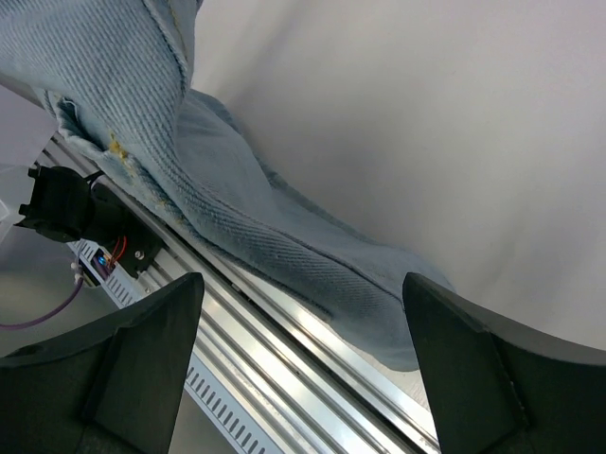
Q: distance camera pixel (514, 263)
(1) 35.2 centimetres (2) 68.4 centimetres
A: (1) 35.2 centimetres
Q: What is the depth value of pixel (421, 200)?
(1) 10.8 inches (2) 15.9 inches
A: (2) 15.9 inches
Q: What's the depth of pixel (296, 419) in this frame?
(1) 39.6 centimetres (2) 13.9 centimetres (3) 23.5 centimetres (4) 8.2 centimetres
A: (1) 39.6 centimetres
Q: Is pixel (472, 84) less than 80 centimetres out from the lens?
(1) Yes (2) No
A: (1) Yes
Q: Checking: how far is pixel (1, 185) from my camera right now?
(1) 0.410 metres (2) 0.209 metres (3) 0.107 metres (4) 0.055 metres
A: (1) 0.410 metres
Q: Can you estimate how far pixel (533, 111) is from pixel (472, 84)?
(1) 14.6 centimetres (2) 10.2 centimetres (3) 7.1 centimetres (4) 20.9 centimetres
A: (3) 7.1 centimetres
